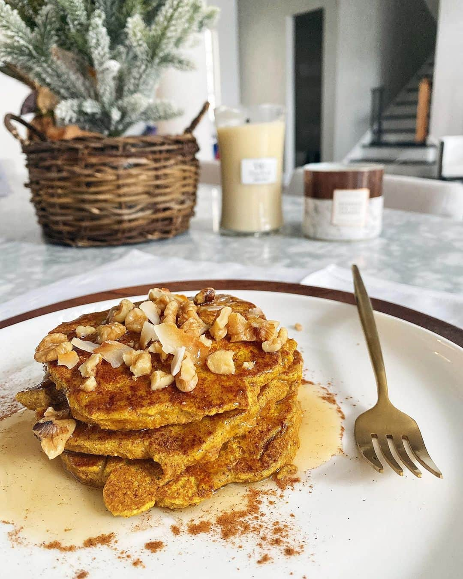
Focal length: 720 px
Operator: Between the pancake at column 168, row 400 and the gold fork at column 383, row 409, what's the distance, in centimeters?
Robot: 12.6 cm
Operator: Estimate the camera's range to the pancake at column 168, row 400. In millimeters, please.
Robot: 356 mm or so.
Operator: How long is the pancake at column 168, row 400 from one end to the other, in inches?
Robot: Looks like 4.6 in.
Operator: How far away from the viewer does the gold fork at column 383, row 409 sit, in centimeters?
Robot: Estimated at 40.2 cm.
